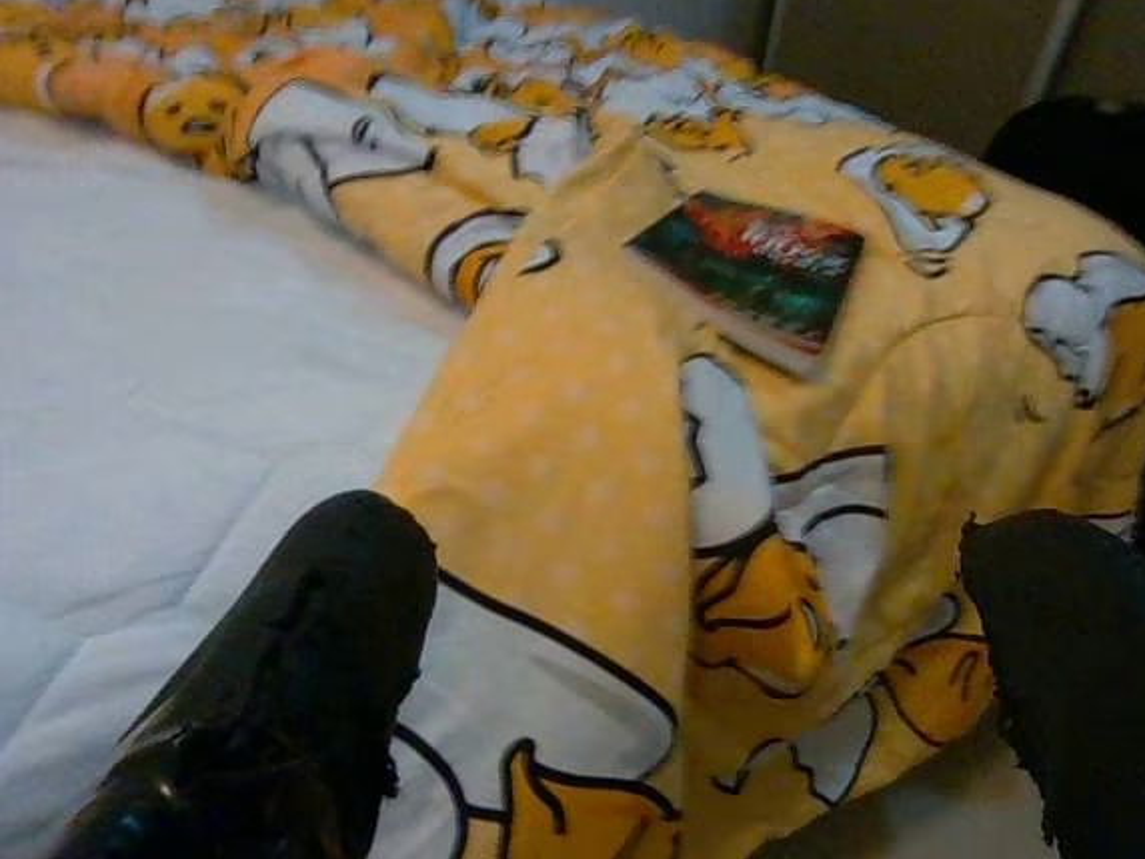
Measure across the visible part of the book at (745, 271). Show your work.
True size ≈ 13.9 cm
Edge pixels: (642, 232), (842, 309)
Apparent size = √((842 − 642)² + (309 − 232)²) = 214 px
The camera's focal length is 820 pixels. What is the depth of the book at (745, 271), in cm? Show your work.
Depth = focal length × true size / apparent size = 820 × 13.9 / 214 = 53.3 cm
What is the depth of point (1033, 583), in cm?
8.9
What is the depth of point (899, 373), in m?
0.548
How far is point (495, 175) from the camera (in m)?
0.555
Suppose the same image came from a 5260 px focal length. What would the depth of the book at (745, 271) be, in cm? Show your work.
Depth = focal length × true size / apparent size = 5260 × 13.9 / 214 = 341.7 cm
